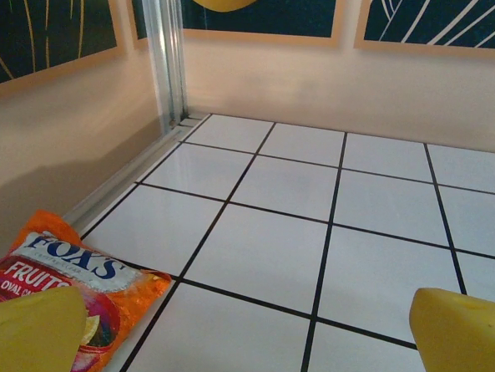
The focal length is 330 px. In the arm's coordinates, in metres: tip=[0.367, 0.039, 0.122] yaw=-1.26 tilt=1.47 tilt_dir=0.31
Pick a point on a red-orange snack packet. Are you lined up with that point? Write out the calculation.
Red-orange snack packet: pixel (68, 274)
Going straight down, the gripper lands: below the image
Gap right in the image ≈ -0.109 m
Gap up in the image ≈ 0.081 m
Image right, in the arm's axes = (cos(yaw), sin(yaw)) = (cos(-1.26), sin(-1.26)) = (0.306, -0.952)
Image up, in the arm's axes = (-sin(yaw), cos(yaw)) = (0.952, 0.306)
Move = gap right * image right + gap up * image up = -0.109 * (0.306, -0.952) + 0.081 * (0.952, 0.306) = (0.044, 0.129) m
New position = tip + move = (0.367, 0.039) + (0.044, 0.129) = (0.411, 0.168) m
Length of the move = sqrt(0.044^2 + 0.129^2) = 0.136 m
Lined up (within 0.02 m)? 0.136 >= 0.02, so no
